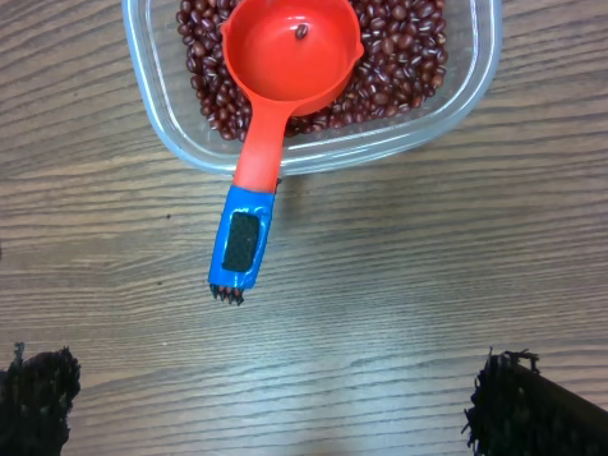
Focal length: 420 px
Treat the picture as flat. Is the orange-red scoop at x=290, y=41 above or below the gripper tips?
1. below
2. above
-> 2. above
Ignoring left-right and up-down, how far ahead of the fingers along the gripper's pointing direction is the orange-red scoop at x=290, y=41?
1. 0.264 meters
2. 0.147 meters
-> 2. 0.147 meters
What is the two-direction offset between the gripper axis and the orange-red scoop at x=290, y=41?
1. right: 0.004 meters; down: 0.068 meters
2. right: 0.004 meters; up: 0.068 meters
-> 2. right: 0.004 meters; up: 0.068 meters
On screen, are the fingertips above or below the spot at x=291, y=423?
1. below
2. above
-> 2. above
